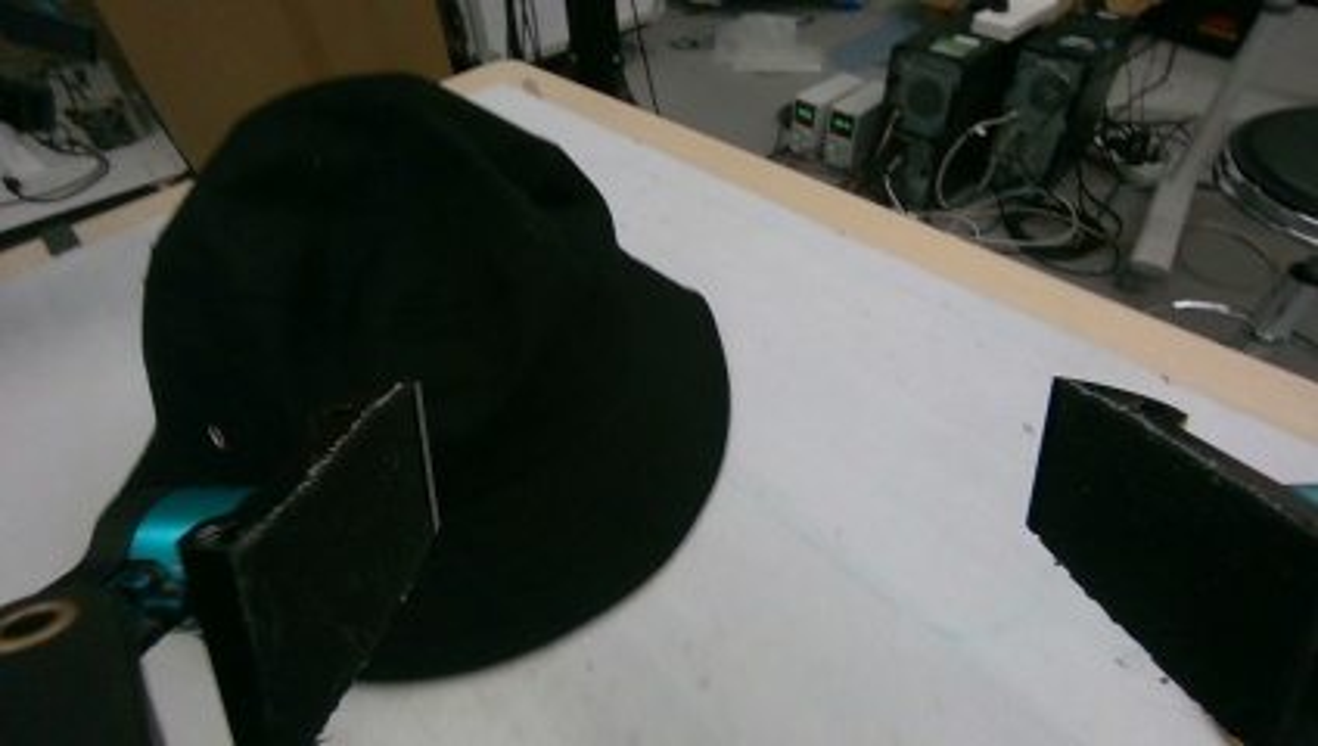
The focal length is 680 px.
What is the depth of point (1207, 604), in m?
0.069
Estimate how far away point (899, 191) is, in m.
1.602
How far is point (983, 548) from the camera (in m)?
0.286
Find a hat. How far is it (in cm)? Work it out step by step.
Location: (387, 250)
Edges: (191, 193), (656, 567)
Apparent span = √((656 - 191)² + (567 - 193)²) = 597 px
Physical span ≈ 22.5 cm
Depth = focal length · physical span / apparent span = 680 · 22.5 / 597 = 25.6 cm
